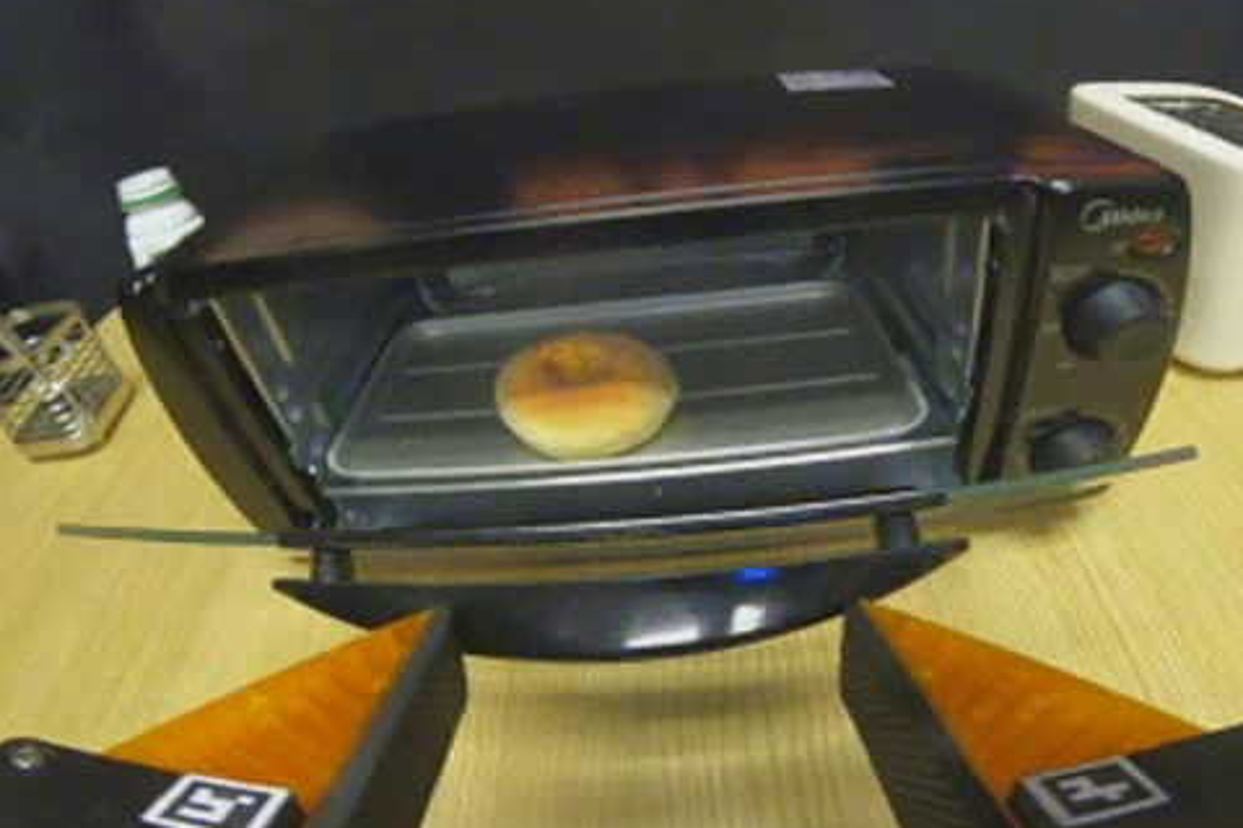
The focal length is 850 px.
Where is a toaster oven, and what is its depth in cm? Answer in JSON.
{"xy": [579, 211], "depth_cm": 27.1}
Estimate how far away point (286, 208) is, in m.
0.330
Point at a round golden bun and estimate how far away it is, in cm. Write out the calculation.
Location: (579, 385)
Endpoints: (496, 395), (675, 395)
Span in the image = 675 − 496 = 179 px
Physical span ≈ 7.0 cm
Distance = focal length × physical span / span in the image = 850 × 7.0 / 179 = 33.2 cm
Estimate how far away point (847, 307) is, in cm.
41.4
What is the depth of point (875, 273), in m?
0.392
